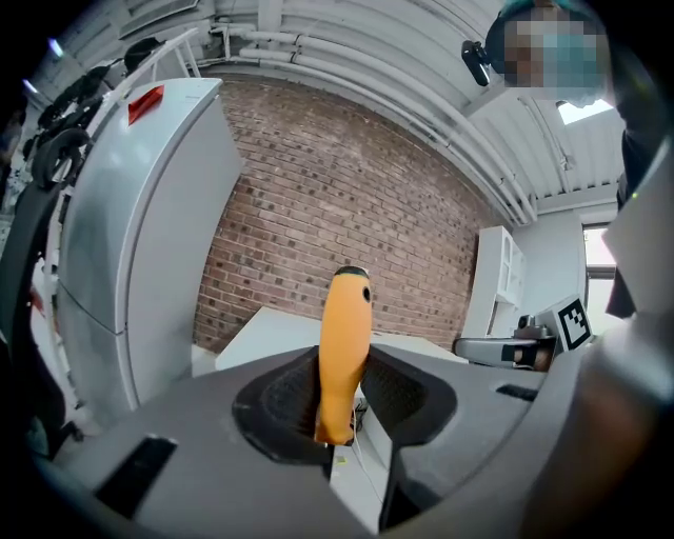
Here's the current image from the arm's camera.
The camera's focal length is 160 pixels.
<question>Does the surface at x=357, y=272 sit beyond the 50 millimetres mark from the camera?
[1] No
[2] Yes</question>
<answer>[2] Yes</answer>
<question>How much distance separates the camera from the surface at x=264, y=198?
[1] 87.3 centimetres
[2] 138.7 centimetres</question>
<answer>[1] 87.3 centimetres</answer>
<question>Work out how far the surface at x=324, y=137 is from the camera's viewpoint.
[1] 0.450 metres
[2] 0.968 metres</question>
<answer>[2] 0.968 metres</answer>
